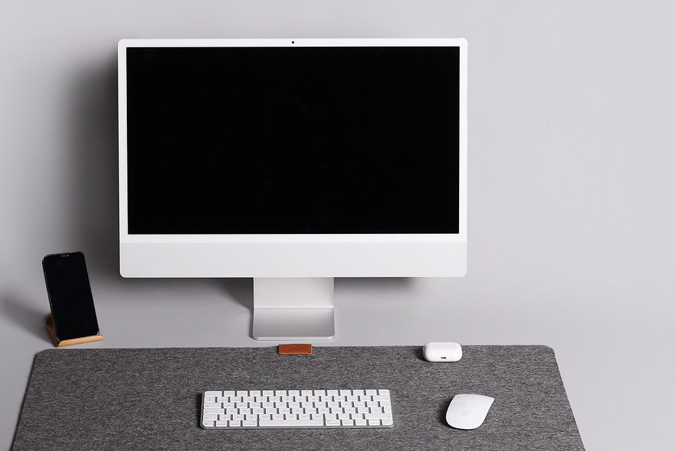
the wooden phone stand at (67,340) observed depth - 2.13 m.
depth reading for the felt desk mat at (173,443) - 1.86 m.
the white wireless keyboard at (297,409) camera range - 1.92 m.
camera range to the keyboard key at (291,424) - 1.89 m.
